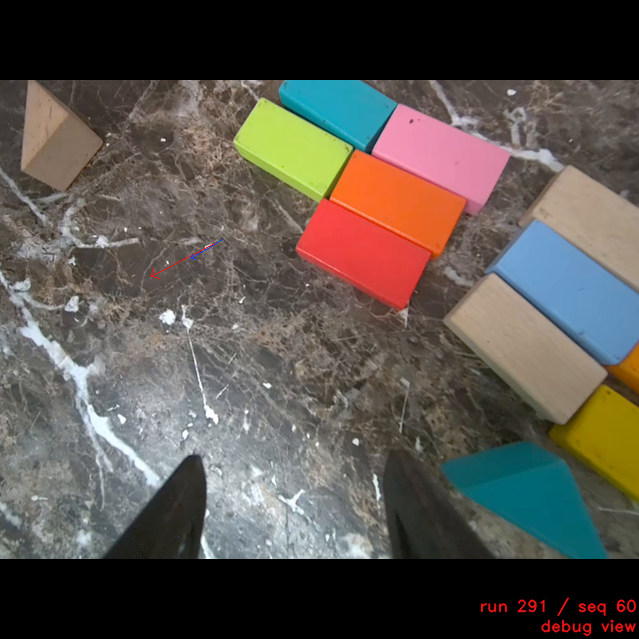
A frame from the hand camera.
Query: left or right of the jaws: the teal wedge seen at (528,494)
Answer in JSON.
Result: {"estimate": "right"}
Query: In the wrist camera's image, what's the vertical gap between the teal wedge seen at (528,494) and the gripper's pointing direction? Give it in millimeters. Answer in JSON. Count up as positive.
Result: {"up_mm": -32}
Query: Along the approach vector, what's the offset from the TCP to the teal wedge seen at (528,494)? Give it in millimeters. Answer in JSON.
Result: {"estimate_mm": 14}
